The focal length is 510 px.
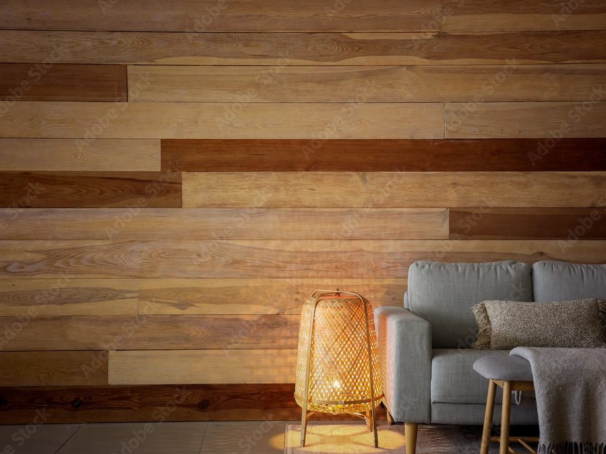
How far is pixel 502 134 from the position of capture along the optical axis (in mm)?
2857

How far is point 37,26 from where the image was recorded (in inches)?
108

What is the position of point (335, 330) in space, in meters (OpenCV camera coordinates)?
(0.15, 0.48, 2.36)

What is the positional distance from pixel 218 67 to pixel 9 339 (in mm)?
1869

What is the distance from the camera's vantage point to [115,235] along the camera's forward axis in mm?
2767

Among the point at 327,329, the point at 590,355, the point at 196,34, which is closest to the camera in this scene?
the point at 590,355

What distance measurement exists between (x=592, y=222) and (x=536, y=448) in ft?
4.24

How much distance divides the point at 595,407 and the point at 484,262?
111 centimetres

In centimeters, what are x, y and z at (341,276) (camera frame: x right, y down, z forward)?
(21, 28, 282)

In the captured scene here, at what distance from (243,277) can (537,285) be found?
1.55m

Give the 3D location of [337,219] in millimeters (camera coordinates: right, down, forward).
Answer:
(193, -42, 2826)

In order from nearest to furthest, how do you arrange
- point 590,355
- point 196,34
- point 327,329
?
point 590,355
point 327,329
point 196,34

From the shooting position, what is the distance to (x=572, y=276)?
2611mm

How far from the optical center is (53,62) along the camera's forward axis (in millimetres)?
2753

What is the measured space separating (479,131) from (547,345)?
1203 millimetres

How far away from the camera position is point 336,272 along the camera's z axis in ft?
9.26

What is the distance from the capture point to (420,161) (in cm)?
284

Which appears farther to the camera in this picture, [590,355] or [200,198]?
[200,198]

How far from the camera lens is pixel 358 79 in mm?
2820

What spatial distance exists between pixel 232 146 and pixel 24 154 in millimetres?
1130

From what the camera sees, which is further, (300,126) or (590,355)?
(300,126)

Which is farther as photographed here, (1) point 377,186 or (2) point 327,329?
(1) point 377,186

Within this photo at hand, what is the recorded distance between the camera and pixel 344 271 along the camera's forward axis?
2.82 meters
